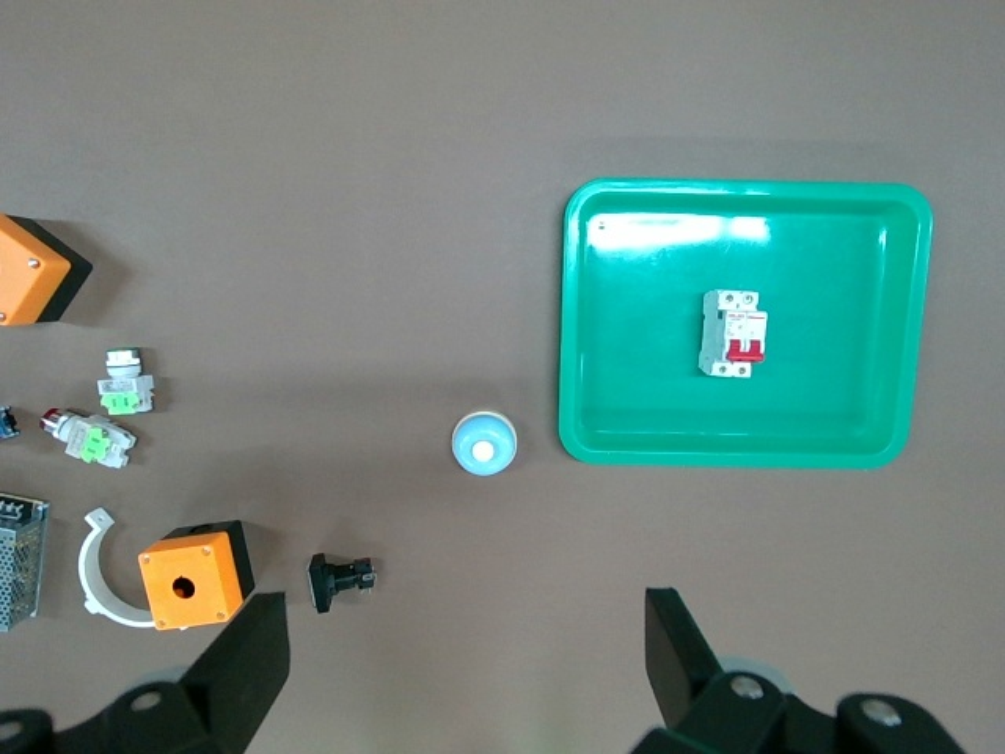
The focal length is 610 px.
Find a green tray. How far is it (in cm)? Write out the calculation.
Pixel: (833, 255)
Endpoints: (562, 319), (920, 328)
Span in the image = sqrt((920 - 562)**2 + (328 - 319)**2) = 358 px
Real span ~ 32.9 cm
Depth = focal length * real span / span in the image = 610 * 32.9 / 358 = 56.1 cm
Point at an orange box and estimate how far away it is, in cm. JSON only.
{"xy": [197, 569], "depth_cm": 55.9}
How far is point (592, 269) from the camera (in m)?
0.578
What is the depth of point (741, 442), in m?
0.587
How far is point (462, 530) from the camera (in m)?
0.619
